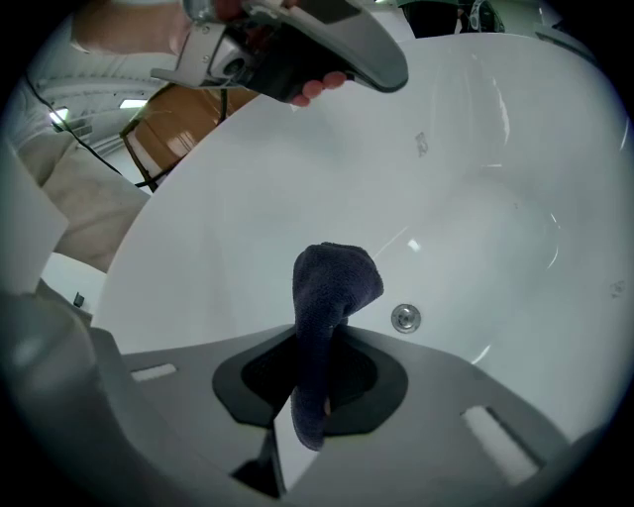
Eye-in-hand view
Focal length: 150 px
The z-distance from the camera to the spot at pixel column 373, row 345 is 6.8 cm.
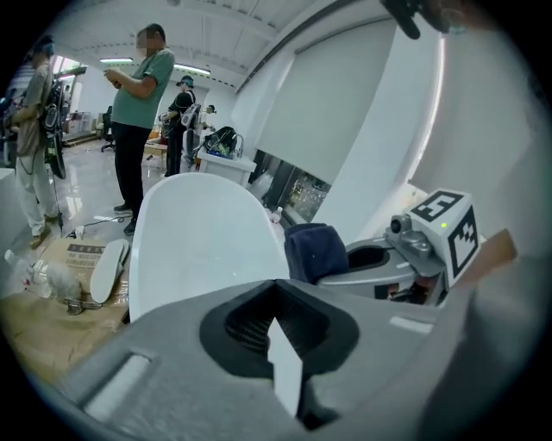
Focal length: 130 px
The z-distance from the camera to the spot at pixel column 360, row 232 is 40.1 cm.
